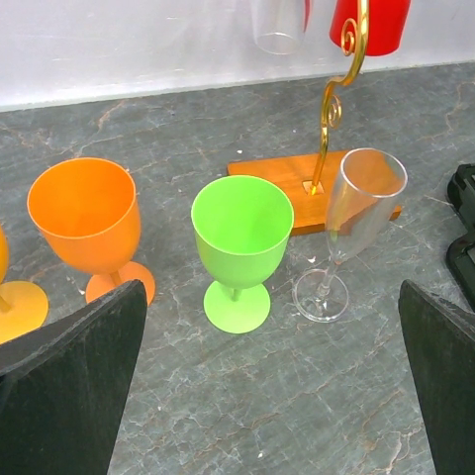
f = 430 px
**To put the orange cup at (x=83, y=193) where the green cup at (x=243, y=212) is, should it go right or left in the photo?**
Right.

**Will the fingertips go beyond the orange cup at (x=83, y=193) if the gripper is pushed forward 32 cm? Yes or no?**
Yes.

